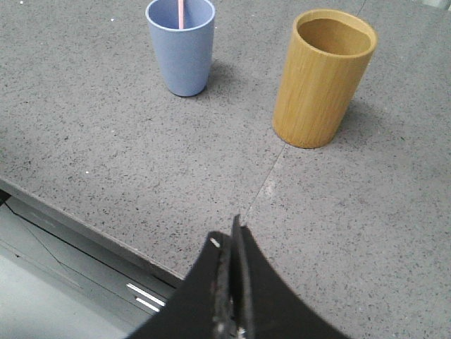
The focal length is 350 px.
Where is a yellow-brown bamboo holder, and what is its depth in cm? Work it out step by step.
Pixel: (332, 42)
Endpoints: (285, 62), (353, 94)
Apparent size = sqrt((353 - 285)**2 + (94 - 62)**2) = 75 px
Actual size ~ 7.6 cm
Distance from the camera = focal length * actual size / apparent size = 350 * 7.6 / 75 = 35.5 cm
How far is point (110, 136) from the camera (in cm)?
41.8
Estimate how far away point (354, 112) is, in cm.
45.9
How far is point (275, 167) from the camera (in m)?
0.398
